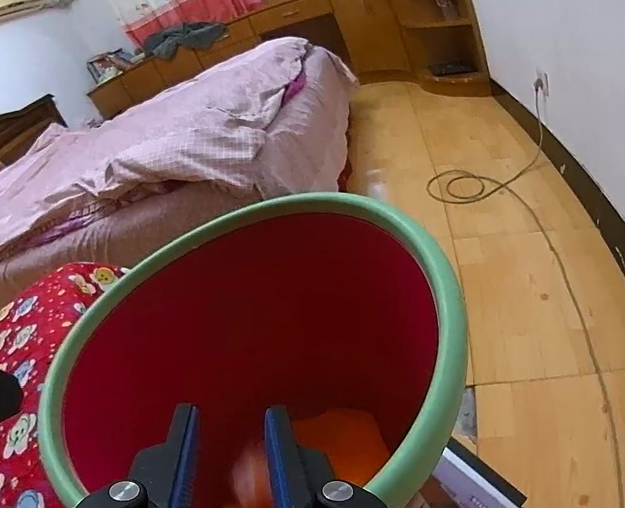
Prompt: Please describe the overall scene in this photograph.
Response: The photograph shows a bedroom with a bed covered in pale pink bedding, wooden cabinets and a light wood-patterned floor. In the foreground, two gripper fingers extend into a green-rimmed container that holds something orange. A cable runs from a wall outlet along the floor, and a red patterned fabric lies to the left.

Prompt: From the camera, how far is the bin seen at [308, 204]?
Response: 271mm

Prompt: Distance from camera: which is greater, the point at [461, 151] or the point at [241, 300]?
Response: the point at [461, 151]

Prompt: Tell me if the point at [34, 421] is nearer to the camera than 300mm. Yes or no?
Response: yes

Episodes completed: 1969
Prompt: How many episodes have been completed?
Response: A total of 1969 episodes have been completed.

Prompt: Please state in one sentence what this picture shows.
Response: The picture shows a gripper positioned over an open round container with a green rim and a dark red interior, in a bedroom.

